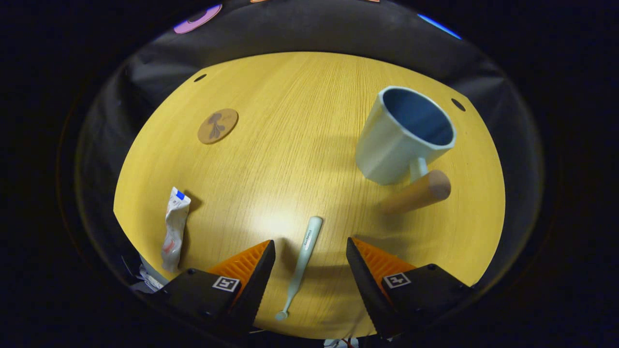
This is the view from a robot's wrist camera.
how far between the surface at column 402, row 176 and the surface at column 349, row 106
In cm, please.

16.8 cm

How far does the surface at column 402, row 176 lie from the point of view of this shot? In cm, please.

15.3 cm

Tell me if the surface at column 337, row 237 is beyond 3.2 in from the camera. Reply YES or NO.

YES

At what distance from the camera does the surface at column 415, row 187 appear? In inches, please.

3.7 in

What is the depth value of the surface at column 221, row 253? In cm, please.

16.3 cm

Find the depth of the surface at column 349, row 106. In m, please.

0.238 m

